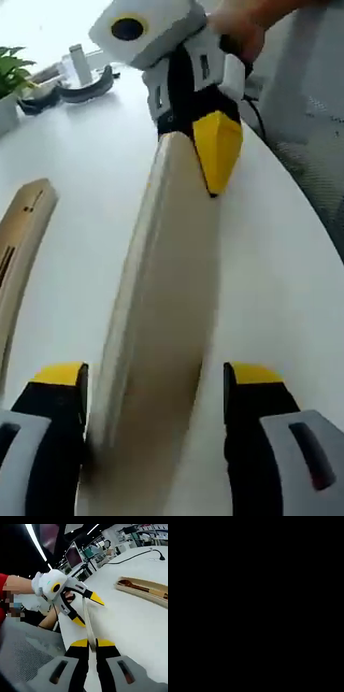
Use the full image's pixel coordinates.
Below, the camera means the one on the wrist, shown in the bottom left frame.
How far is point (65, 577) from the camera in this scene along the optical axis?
0.591 ft

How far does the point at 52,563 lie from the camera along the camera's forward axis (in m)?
3.710

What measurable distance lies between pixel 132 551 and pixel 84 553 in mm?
1424

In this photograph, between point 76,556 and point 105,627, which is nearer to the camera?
point 105,627

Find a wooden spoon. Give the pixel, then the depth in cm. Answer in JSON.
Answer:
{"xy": [132, 586], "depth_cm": 18.3}

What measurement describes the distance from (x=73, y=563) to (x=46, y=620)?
2.213 ft

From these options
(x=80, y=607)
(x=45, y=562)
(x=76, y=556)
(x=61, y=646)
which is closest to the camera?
(x=61, y=646)

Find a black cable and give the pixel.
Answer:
[133, 557]

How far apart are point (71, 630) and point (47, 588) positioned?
0.180m

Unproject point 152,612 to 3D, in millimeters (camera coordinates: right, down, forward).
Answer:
(148, 12, 110)

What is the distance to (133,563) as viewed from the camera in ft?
0.983

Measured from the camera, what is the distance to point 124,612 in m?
0.169

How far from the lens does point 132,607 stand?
0.160 m

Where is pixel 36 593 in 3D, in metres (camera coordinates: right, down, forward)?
(-0.125, -0.037, 0.164)

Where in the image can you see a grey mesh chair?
(27, 657)

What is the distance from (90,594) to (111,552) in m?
2.283

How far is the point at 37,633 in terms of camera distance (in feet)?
0.895

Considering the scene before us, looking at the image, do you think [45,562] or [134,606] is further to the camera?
[45,562]

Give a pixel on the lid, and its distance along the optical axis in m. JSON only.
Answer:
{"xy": [86, 616], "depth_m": 0.144}

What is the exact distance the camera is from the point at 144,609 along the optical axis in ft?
0.428

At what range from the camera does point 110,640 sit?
14.8cm
